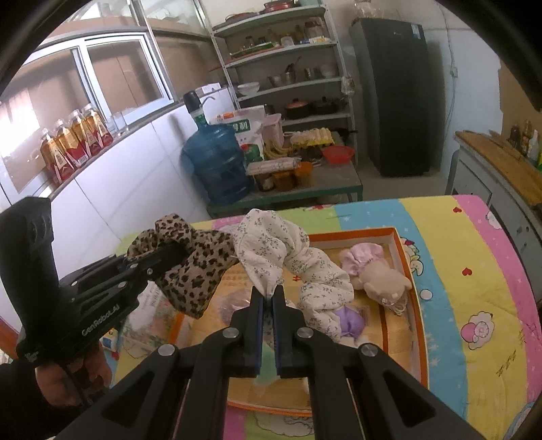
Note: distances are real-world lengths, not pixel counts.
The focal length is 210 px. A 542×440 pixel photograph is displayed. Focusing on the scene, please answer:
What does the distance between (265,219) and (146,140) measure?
82.5cm

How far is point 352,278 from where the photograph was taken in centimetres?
23.1

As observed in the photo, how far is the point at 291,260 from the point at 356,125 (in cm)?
213.3

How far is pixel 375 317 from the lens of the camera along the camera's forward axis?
0.200 metres

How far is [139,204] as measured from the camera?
2.130 feet

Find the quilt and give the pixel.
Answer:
[474,281]

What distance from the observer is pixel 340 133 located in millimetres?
1675

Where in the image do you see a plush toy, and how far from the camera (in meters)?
[382, 281], 0.193 meters

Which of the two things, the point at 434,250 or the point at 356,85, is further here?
the point at 356,85

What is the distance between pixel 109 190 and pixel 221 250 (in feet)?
2.022

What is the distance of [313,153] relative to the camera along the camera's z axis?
1.186m

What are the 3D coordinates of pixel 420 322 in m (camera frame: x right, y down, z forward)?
(0.157, 0.088, 0.159)

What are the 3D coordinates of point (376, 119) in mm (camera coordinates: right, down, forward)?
(911, -990, 1376)

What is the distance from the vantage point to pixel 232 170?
97.2 centimetres

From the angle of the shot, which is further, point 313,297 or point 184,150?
point 184,150

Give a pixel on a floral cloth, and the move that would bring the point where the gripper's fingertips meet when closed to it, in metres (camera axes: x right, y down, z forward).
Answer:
[271, 250], offset (0.001, -0.028, -0.001)

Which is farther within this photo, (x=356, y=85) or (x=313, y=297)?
(x=356, y=85)

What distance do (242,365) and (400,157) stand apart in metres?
2.036

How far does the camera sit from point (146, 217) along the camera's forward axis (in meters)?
0.683

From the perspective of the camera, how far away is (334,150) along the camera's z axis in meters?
1.083
